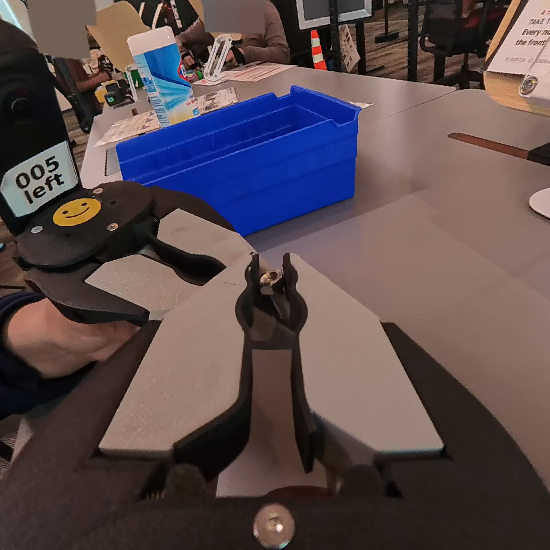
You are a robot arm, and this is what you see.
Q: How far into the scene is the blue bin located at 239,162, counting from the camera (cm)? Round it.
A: approx. 36cm
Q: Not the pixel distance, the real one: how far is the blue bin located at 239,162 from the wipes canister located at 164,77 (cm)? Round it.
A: approx. 42cm
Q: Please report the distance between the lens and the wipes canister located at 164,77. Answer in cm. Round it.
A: approx. 65cm
